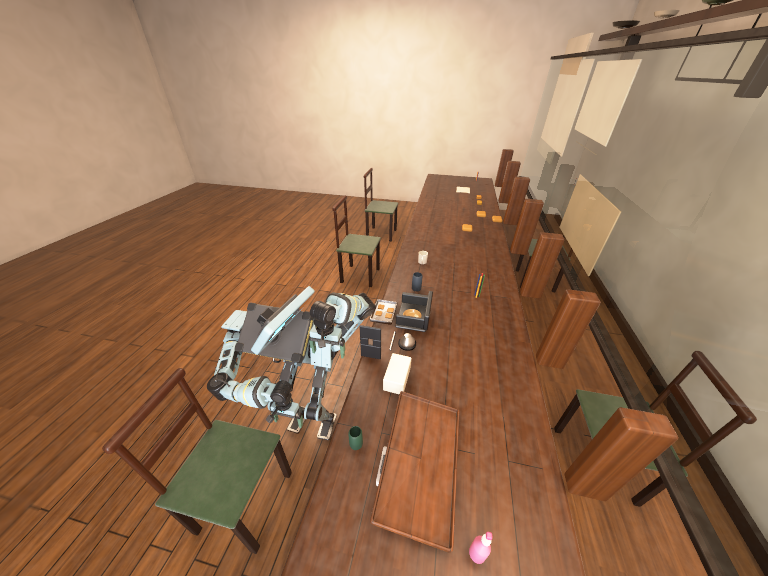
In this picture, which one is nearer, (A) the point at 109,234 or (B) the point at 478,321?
(B) the point at 478,321

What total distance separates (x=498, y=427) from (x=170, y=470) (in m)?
2.06

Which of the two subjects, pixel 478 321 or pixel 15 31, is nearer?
pixel 478 321

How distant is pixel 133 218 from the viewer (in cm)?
511.7

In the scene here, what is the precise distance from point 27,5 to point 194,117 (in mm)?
2239

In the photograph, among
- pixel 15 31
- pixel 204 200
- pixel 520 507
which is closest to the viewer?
pixel 520 507

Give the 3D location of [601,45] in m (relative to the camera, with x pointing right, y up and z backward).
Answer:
(2.957, 3.297, -4.096)

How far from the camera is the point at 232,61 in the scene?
16.998 ft

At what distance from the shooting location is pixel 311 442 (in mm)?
2107

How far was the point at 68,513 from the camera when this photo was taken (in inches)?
69.22

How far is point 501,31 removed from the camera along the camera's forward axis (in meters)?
4.23

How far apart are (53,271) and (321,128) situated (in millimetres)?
4396

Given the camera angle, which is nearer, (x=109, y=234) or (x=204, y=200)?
(x=109, y=234)

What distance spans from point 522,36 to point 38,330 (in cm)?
674.0

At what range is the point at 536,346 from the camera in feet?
9.39

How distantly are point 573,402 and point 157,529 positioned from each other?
2.61 meters

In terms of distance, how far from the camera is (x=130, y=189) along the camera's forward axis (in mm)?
5363

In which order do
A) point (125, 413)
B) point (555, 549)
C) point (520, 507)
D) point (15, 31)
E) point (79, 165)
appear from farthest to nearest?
1. point (79, 165)
2. point (15, 31)
3. point (125, 413)
4. point (520, 507)
5. point (555, 549)

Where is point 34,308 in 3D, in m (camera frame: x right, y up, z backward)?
(-3.733, -0.219, -3.218)

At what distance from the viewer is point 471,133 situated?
5029mm

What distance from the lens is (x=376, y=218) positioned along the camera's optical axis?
5.24 meters

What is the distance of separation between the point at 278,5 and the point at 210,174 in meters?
3.44

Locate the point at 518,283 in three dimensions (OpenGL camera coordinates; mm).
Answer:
(1652, 55, -3700)
